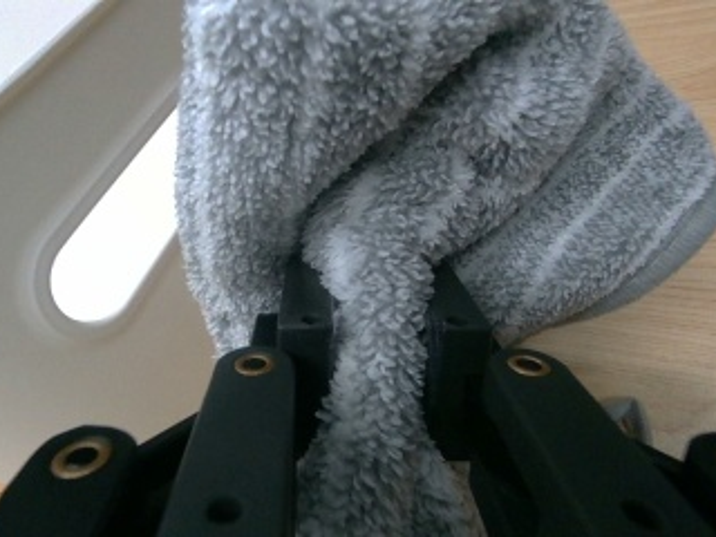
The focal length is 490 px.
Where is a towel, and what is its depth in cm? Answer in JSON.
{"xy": [421, 135], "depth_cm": 8.6}
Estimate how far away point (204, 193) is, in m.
0.082
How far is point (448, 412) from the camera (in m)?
0.078
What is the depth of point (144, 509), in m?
0.062
